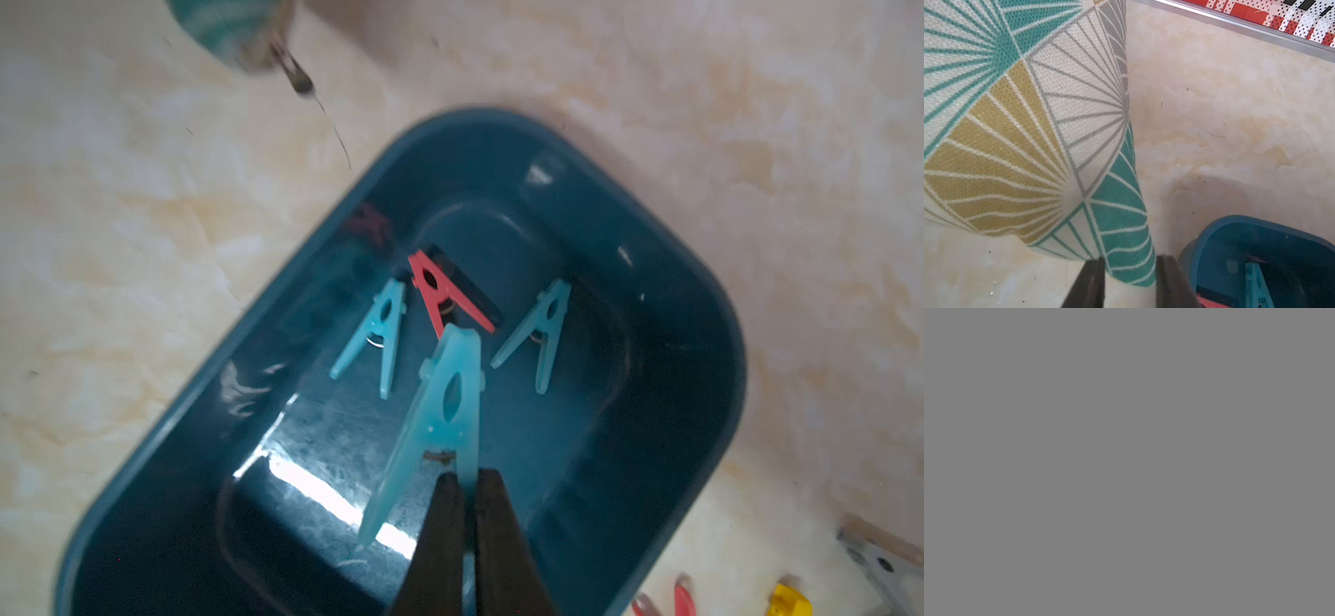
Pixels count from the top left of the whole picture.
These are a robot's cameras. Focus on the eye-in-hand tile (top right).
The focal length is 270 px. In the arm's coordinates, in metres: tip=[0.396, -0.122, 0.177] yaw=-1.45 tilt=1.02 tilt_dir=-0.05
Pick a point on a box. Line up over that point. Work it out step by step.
Box: pixel (1321, 255)
Spot straight below the gripper: (1078, 280)
Error right in the image ≈ 0.218 m
Error up in the image ≈ 0.019 m
Image right, in the arm's axes = (cos(yaw), sin(yaw)) = (cos(-1.45), sin(-1.45)) = (0.121, -0.993)
Image up, in the arm's axes = (-sin(yaw), cos(yaw)) = (0.993, 0.121)
Move = error right × image right + error up × image up = 0.218 × (0.121, -0.993) + 0.019 × (0.993, 0.121) = (0.045, -0.214) m
Goal = tip + move = (0.396, -0.122) + (0.045, -0.214) = (0.441, -0.336) m
Length of the move = √(0.045² + (-0.214)²) = 0.219 m
Lined up already (within 0.02 m)? 0.219 ≥ 0.02, so no
